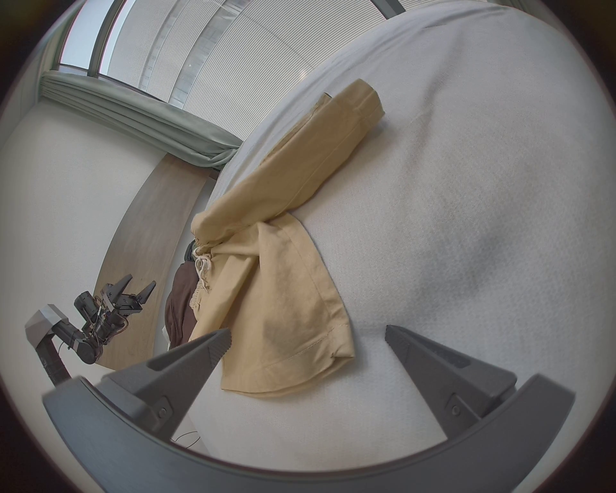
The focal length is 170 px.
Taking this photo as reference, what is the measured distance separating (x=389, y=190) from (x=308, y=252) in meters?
0.078

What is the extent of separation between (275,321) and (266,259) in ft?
0.167

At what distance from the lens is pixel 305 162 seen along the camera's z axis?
138mm

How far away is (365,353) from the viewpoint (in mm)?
82

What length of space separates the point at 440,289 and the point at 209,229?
317 millimetres

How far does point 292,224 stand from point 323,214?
1.40 inches

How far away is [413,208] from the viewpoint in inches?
3.46

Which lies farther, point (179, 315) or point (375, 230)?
point (179, 315)

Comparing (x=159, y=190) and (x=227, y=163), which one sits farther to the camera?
(x=227, y=163)

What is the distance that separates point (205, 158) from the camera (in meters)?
1.004

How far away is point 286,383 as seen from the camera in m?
0.101

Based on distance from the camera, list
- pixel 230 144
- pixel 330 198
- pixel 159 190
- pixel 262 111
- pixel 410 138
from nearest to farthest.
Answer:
pixel 410 138
pixel 330 198
pixel 159 190
pixel 262 111
pixel 230 144

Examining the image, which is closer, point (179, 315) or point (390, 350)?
point (390, 350)

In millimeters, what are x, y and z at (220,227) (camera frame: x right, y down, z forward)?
(-144, -31, 255)

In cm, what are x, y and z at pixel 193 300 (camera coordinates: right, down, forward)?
(-28.7, 13.5, 35.8)

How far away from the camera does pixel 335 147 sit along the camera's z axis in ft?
0.418

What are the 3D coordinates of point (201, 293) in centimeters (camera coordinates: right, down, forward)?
(-25.5, 11.3, 35.0)

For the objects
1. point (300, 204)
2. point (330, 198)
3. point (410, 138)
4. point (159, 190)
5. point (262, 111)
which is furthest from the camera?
point (262, 111)

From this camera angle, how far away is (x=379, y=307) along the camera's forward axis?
86 millimetres

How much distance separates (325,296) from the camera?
11.1cm

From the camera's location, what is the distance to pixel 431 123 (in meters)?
0.088

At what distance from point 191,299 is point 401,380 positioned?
0.465 meters

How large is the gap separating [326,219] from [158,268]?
104.8 cm
